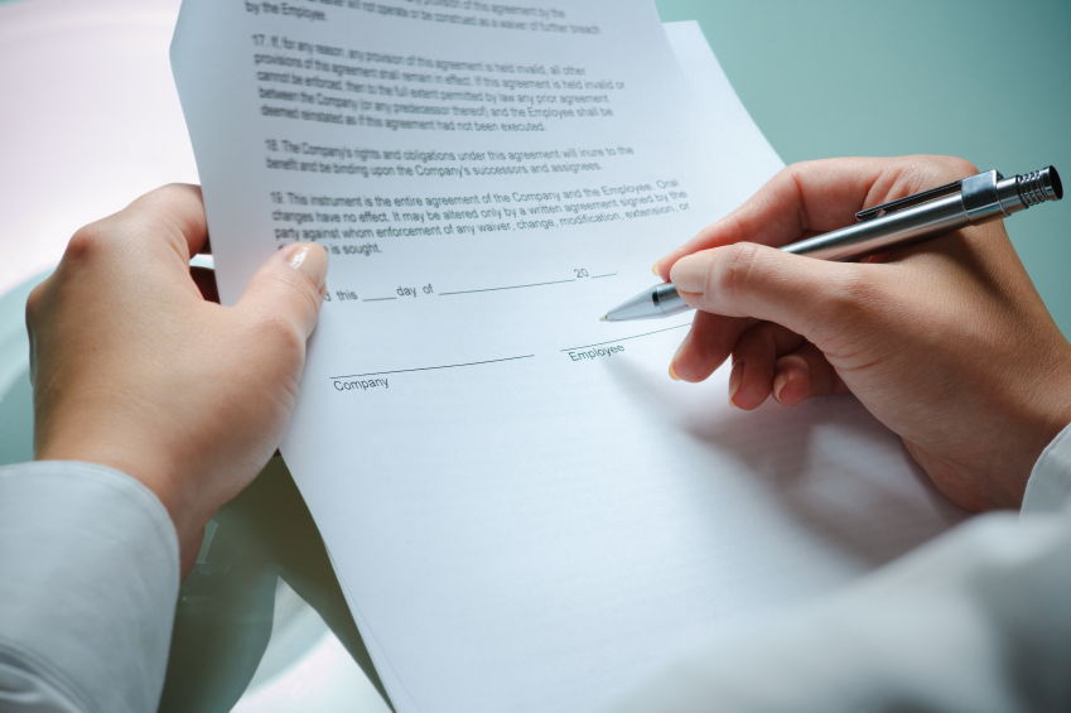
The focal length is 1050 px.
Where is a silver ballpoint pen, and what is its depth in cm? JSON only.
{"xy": [891, 226], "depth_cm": 29.4}
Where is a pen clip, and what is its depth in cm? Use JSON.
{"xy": [908, 201], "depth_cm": 29.9}
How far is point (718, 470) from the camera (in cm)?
28.7
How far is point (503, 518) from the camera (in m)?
0.258
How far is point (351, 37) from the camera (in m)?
0.299
